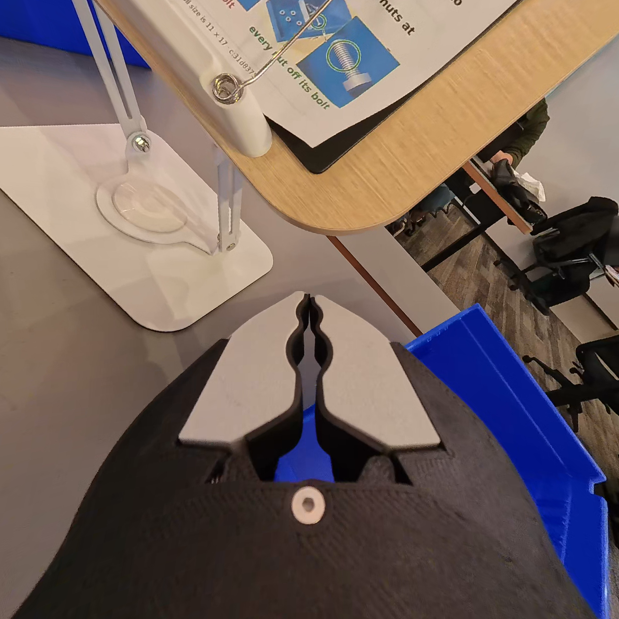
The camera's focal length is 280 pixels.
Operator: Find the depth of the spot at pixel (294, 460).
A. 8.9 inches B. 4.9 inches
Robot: A
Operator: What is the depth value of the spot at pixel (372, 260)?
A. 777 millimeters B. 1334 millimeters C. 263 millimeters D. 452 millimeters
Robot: D
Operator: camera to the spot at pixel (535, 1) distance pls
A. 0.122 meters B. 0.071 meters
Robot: A
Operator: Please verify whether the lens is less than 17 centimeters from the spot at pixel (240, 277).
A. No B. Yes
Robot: A
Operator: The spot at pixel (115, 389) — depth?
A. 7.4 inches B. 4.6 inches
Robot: A
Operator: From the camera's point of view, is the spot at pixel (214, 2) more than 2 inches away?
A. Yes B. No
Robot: A
